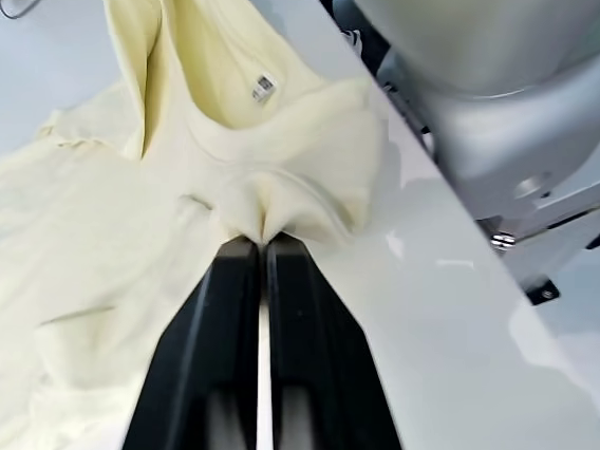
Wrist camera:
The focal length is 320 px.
| camera-to-point x=67, y=391 distance | 6.4 inches |
| viewer distance to point x=306, y=73 | 6.9 inches |
| depth reading for point x=89, y=345 | 6.7 inches |
| foreground pick, point x=263, y=202 vs point x=134, y=150 | Point x=263, y=202 |
